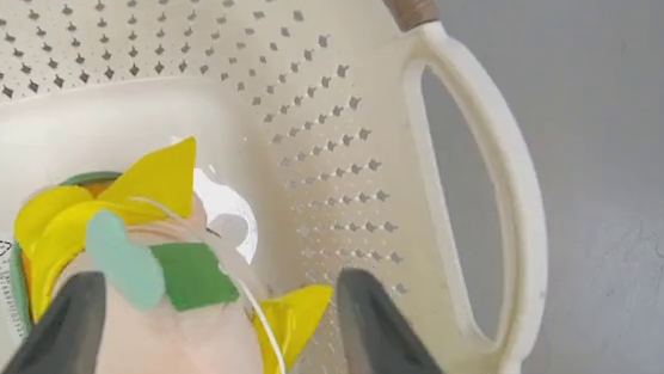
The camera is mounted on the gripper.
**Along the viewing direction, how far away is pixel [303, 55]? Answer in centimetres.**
Pixel [303, 55] sits about 27 centimetres away.

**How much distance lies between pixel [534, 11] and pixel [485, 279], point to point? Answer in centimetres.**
Somewhere around 17 centimetres.

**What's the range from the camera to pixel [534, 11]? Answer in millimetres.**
Roughly 404 millimetres.

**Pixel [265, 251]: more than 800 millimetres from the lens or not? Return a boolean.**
False

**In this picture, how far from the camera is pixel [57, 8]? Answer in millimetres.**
The camera is 229 millimetres from pixel [57, 8].

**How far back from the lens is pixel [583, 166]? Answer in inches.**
Roughly 16 inches.

